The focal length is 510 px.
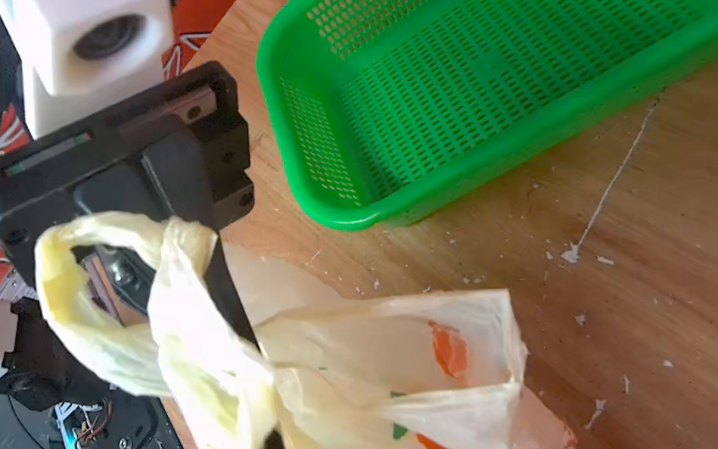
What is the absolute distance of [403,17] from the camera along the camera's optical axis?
54.9 centimetres

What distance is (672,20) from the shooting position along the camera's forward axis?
0.444 metres

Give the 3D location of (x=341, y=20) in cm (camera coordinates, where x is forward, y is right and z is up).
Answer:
(53.3, -2.1, 20.3)

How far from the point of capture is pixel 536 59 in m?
0.481

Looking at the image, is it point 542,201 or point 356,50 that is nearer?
point 542,201

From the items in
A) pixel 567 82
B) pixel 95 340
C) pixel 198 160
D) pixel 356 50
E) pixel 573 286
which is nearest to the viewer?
pixel 95 340

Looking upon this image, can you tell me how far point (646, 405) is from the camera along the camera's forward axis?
0.373m

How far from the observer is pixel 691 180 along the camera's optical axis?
40.6 centimetres

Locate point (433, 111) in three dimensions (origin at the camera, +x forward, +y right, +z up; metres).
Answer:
(0.506, 0.066, 0.103)

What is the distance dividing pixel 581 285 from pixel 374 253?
16.2 centimetres

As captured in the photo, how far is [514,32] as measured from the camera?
0.500m

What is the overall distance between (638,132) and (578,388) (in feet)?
0.605

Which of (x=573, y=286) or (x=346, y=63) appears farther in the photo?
(x=346, y=63)

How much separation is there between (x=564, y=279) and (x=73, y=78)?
0.380m

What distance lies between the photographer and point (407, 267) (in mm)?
467

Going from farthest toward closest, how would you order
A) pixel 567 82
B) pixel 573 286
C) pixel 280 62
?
pixel 280 62, pixel 567 82, pixel 573 286

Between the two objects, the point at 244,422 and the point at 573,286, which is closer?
the point at 244,422

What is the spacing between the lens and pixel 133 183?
155 mm

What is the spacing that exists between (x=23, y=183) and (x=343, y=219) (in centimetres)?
26.9

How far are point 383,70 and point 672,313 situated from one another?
0.317 meters

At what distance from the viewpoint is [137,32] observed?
0.110 m

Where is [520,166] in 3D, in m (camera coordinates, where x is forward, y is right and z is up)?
(0.458, 0.129, 0.048)

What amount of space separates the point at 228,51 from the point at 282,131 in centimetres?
30.4
